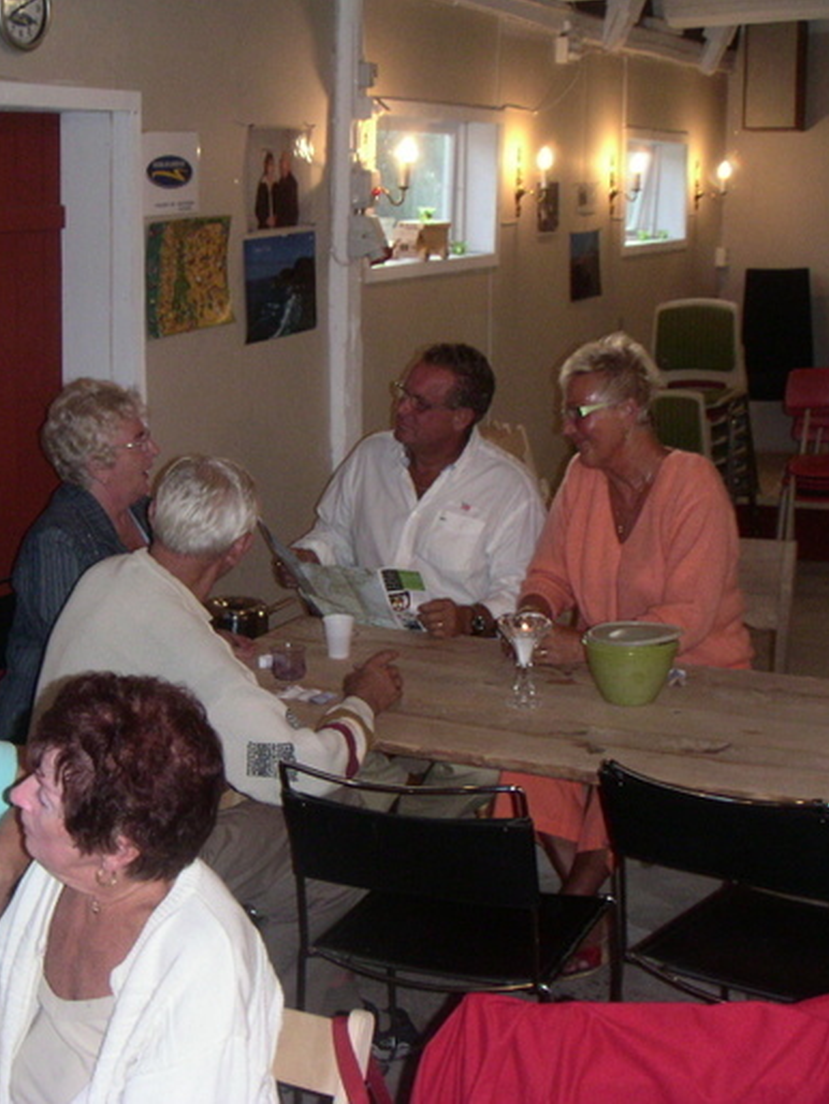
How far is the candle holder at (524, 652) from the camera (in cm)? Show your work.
Endpoints: (534, 611), (515, 705)
True size ≈ 18.3 cm
Size in the image = √((534 − 515)² + (705 − 611)²) = 96 px
Focal length ≈ 1650 px
Depth = focal length × true size / size in the image = 1650 × 18.3 / 96 = 314.5 cm
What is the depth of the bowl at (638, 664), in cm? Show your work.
Endpoints: (583, 650), (679, 650)
True size ≈ 18.4 cm
Size in the image = 679 − 583 = 96 px
Depth = focal length × true size / size in the image = 1650 × 18.4 / 96 = 316.2 cm
